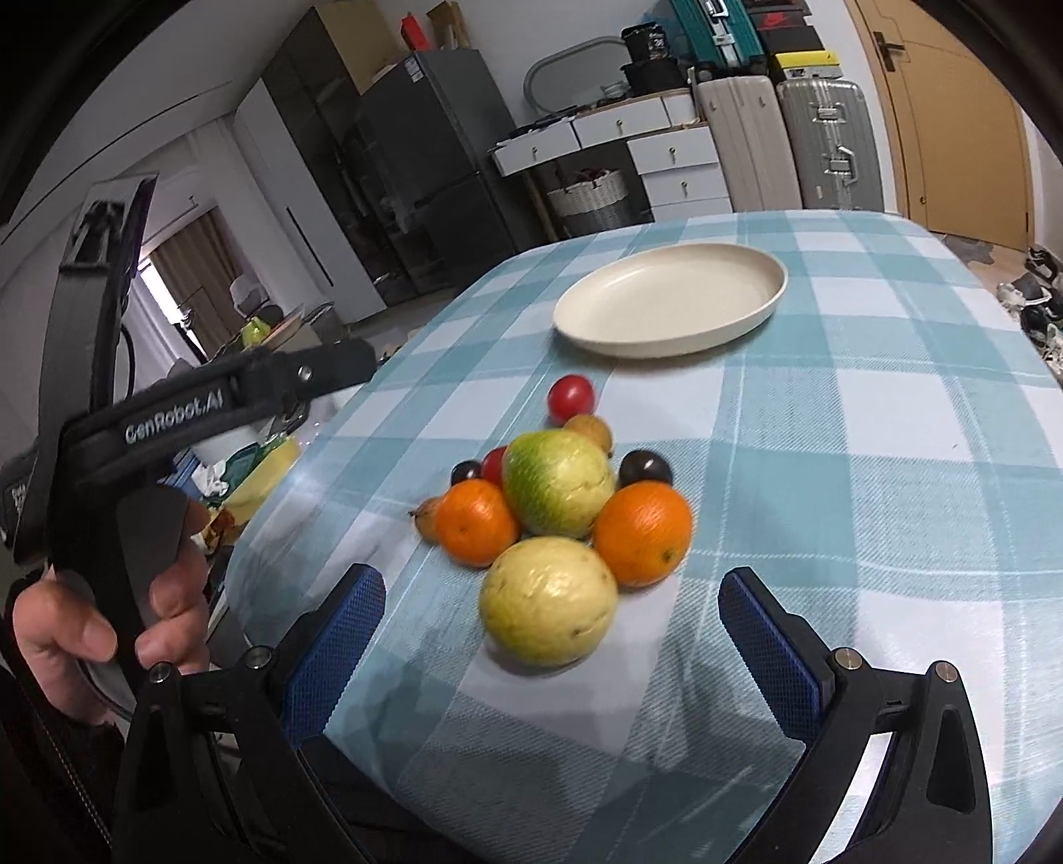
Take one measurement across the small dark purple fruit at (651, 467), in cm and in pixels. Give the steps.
Actual span ≈ 2.3 cm
Edges: (619, 468), (670, 467)
Span in pixels = sqrt((670 - 619)^2 + (468 - 467)^2) = 51 px
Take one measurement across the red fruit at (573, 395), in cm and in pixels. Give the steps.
Actual span ≈ 2.8 cm
Edges: (547, 405), (592, 389)
Span in pixels = sqrt((592 - 547)^2 + (405 - 389)^2) = 48 px
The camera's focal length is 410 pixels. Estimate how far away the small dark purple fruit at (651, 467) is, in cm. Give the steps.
Depth = focal length * actual span / span in pixels = 410 * 2.3 / 51 = 18.5 cm
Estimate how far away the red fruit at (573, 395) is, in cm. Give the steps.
Depth = focal length * actual span / span in pixels = 410 * 2.8 / 48 = 23.9 cm
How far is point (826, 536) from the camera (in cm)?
14.0
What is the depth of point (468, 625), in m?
0.18
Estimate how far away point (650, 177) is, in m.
1.44
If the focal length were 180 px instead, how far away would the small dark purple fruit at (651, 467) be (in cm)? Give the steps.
Depth = focal length * actual span / span in pixels = 180 * 2.3 / 51 = 8.1 cm
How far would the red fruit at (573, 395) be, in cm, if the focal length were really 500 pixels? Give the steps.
Depth = focal length * actual span / span in pixels = 500 * 2.8 / 48 = 29.2 cm
